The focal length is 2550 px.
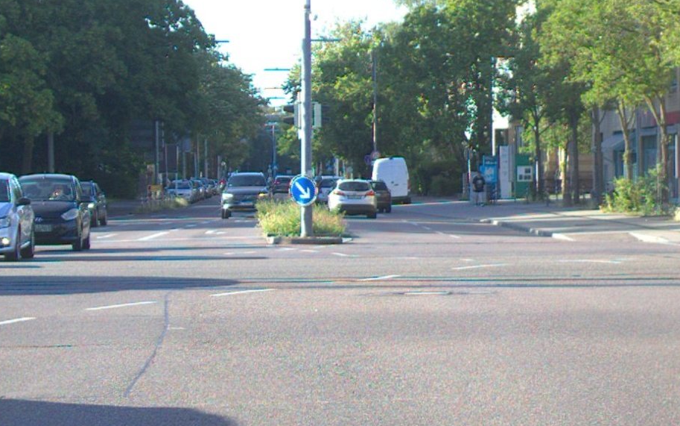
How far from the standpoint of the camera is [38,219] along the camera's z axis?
40.9m

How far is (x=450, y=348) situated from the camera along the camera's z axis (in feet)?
60.6

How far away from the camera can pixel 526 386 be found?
15.6m

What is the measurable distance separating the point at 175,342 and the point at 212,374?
276 cm

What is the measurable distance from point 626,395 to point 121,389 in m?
3.14

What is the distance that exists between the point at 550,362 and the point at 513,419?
339 centimetres

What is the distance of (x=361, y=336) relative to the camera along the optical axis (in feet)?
64.6

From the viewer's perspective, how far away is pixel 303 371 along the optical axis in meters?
16.7

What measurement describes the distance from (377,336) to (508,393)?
4624 millimetres

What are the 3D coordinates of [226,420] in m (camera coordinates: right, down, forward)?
(-0.62, 1.12, 13.91)

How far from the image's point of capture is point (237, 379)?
16185 mm

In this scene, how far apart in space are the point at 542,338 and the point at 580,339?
0.31m

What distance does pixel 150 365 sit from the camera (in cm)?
1744

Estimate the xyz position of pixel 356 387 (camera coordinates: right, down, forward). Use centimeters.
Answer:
(10, 106, 1562)

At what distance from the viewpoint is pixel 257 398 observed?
15067mm

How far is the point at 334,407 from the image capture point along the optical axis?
1456 centimetres

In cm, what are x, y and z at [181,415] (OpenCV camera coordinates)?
(-89, 112, 1427)
